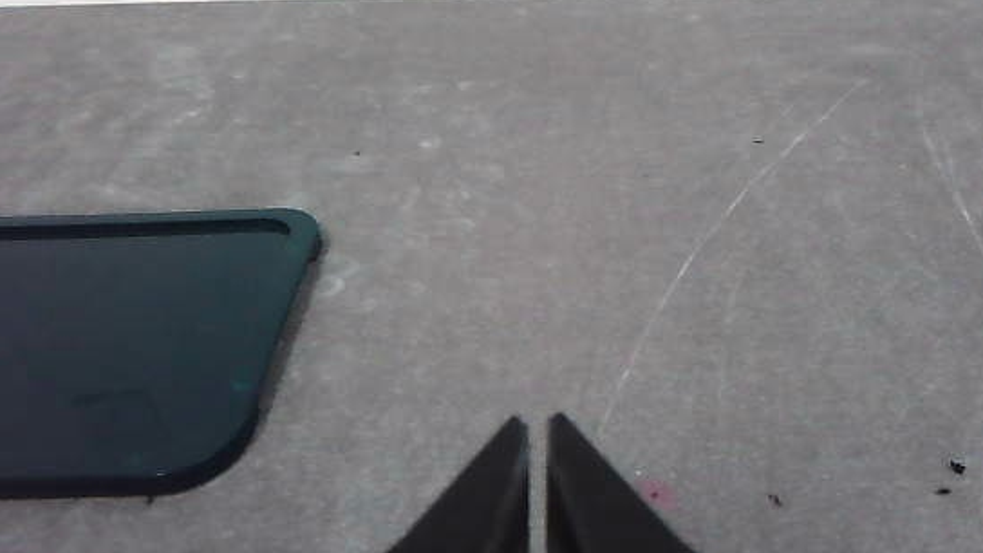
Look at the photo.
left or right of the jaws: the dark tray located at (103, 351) left
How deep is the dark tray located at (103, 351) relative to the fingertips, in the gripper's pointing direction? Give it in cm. 17.2
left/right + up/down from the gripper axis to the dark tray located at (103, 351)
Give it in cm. 16.4 to the left; 7.8 down
